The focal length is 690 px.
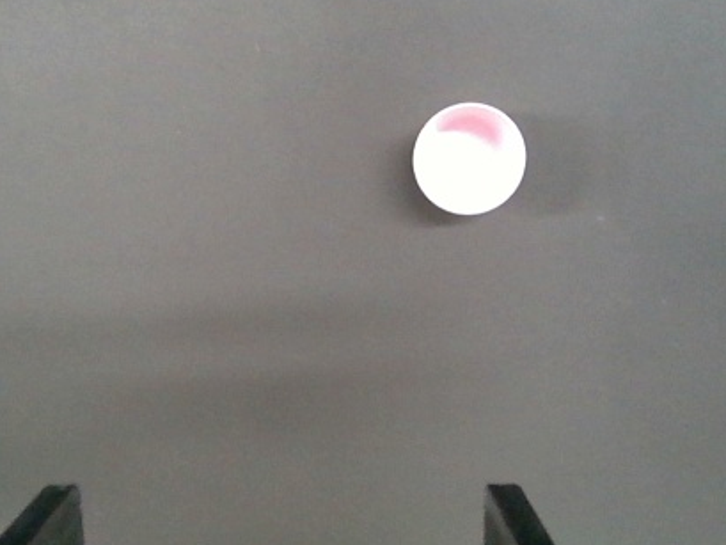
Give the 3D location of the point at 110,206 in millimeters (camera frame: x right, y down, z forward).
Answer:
(-228, -59, 606)

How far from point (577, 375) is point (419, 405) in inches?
5.38

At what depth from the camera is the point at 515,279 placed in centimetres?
57.8

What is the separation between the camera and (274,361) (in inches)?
24.60

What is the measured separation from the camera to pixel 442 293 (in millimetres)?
589

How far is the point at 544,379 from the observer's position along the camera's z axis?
597mm

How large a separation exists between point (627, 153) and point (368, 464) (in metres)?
0.35

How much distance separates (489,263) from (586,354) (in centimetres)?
11.2

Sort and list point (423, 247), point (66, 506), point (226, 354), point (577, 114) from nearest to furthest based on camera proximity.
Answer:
point (66, 506) < point (577, 114) < point (423, 247) < point (226, 354)

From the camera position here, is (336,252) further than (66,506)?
Yes

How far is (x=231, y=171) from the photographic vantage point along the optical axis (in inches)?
22.99

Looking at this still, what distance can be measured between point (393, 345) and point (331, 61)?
246mm

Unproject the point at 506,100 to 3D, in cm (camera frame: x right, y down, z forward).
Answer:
(11.1, -13.4, 54.2)

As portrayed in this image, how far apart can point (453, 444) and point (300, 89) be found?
0.34 metres

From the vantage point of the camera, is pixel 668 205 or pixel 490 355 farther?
pixel 490 355

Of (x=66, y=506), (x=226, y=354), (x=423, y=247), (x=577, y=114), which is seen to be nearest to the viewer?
(x=66, y=506)

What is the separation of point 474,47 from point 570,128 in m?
0.10

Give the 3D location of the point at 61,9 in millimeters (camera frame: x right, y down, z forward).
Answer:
(-258, -224, 565)

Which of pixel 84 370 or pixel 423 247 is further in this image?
pixel 84 370

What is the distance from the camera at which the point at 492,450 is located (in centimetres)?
62.0

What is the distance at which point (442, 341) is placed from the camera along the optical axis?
1.969 ft

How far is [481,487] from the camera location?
630 mm

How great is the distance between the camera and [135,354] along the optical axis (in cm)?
64.3
